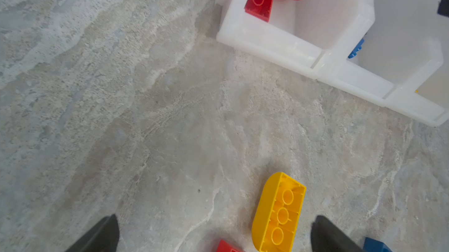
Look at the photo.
TCP to the yellow lego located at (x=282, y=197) along tool axis (mm) = 73
the yellow lego left/right of gripper = right
